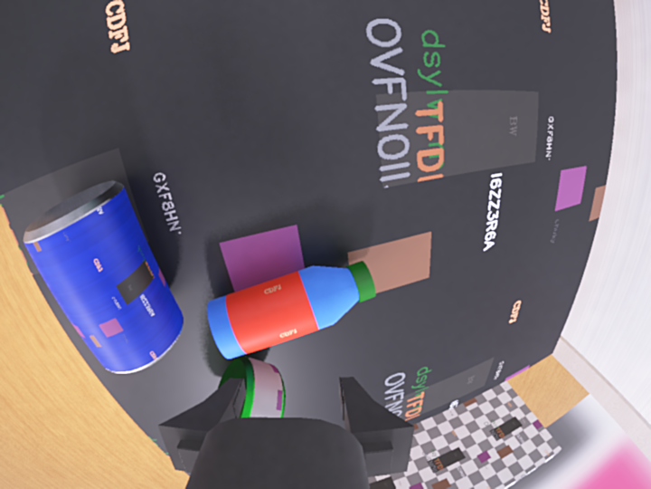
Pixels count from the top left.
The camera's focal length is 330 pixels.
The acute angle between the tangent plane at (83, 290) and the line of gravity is 82°.
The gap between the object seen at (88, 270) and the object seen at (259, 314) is 0.7 inches.
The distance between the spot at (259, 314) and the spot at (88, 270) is 4.6 inches.
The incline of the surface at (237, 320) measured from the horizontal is 45°.
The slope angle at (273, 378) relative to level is 89°.
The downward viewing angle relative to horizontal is 59°.
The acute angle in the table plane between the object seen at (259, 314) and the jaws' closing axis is 12°.
